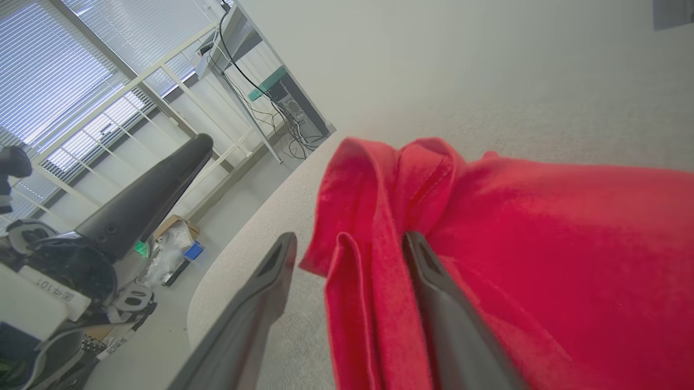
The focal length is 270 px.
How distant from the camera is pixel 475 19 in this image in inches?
21.28

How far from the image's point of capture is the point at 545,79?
0.252 m

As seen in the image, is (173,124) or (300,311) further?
(173,124)

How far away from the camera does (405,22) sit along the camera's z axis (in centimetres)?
64.0

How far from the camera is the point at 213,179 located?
249.4cm

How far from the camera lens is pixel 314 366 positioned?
0.590ft

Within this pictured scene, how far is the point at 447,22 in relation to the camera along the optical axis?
1.900ft

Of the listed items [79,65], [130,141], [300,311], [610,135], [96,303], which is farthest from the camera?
[130,141]

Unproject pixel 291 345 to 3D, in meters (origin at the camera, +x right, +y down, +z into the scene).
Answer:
(-0.044, 0.101, 0.209)

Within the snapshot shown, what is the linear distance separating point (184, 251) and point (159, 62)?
165.1cm

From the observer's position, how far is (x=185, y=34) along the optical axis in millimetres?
2239

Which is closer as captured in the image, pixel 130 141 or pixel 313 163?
pixel 313 163

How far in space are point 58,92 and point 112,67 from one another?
0.407m

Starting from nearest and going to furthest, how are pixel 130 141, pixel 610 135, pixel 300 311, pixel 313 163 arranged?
pixel 610 135 < pixel 300 311 < pixel 313 163 < pixel 130 141

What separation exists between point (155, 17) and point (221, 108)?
0.819 metres

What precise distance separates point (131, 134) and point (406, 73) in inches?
99.40

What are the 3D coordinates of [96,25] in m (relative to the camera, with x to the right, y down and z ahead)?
(-1.847, -1.407, 1.864)

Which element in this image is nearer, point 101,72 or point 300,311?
point 300,311

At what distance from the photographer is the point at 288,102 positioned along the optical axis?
168.9 centimetres

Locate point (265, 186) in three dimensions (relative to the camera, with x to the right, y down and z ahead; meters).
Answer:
(-0.630, -0.234, 2.079)

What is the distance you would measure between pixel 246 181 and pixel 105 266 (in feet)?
8.193

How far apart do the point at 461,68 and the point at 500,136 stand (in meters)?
0.532

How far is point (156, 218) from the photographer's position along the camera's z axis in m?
0.142
